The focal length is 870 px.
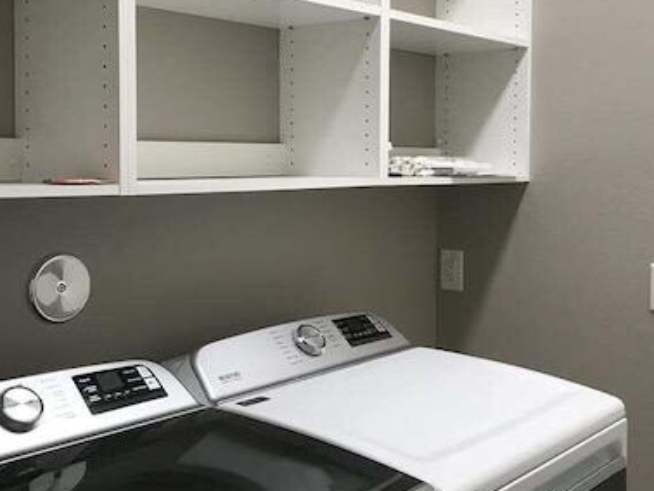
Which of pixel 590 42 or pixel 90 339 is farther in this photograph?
pixel 590 42

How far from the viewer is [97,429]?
1.38 metres

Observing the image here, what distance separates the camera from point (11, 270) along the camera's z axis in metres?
1.51

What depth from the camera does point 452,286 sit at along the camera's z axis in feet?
8.34

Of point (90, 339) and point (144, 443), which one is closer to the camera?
point (144, 443)

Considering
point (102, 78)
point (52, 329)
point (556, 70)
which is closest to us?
point (102, 78)

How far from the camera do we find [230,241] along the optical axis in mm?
1905

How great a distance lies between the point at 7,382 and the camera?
4.38 feet

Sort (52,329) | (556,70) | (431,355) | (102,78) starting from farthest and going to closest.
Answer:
(556,70)
(431,355)
(52,329)
(102,78)

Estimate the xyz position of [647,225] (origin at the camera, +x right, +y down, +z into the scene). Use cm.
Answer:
(80, -5, 218)

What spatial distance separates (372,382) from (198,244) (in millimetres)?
468

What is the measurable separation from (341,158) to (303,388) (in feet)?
1.68

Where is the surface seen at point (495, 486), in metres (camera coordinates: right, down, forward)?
(0.26, 0.37, 1.34)

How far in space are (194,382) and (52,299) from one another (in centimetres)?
29

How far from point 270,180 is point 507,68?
100 cm

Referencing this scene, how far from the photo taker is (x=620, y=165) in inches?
86.8

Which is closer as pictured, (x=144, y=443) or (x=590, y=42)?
(x=144, y=443)

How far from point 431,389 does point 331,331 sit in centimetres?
30

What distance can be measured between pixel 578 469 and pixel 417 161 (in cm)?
77

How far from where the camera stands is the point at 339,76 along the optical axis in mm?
1862

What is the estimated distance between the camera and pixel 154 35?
1.72m

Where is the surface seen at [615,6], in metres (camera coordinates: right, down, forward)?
(0.73, -0.61, 2.17)

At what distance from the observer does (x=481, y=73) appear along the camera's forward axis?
2.40m
